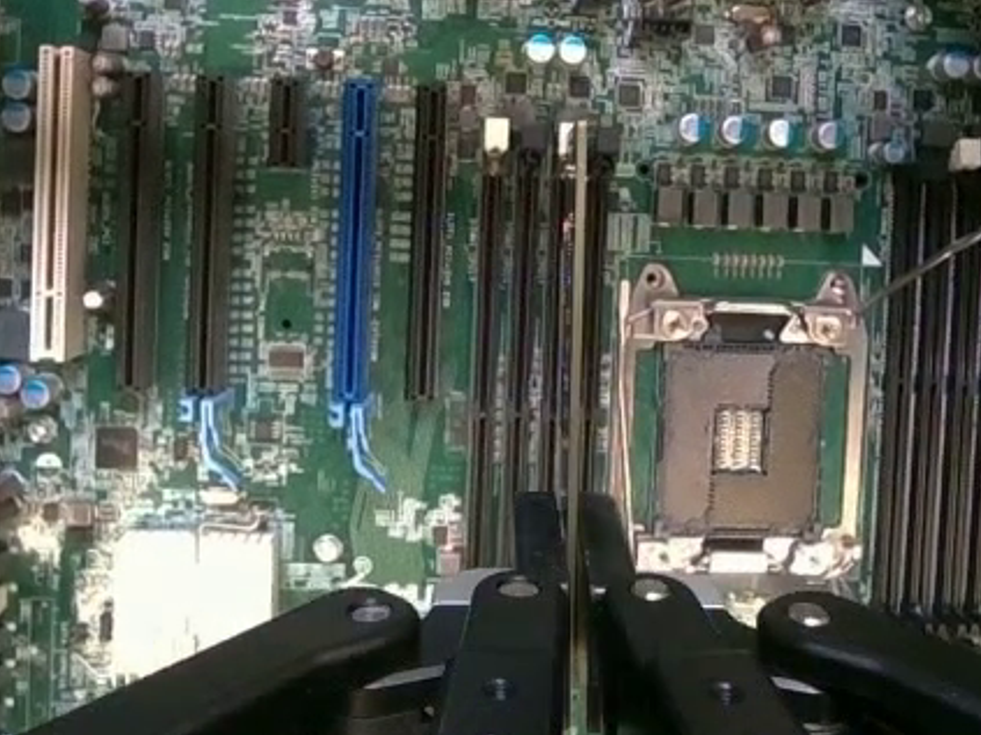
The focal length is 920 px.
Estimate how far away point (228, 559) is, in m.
0.260
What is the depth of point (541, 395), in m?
0.267
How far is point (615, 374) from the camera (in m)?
0.269
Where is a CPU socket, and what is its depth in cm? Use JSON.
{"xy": [740, 427], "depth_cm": 27.2}
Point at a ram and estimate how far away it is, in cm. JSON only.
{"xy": [573, 304], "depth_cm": 26.6}
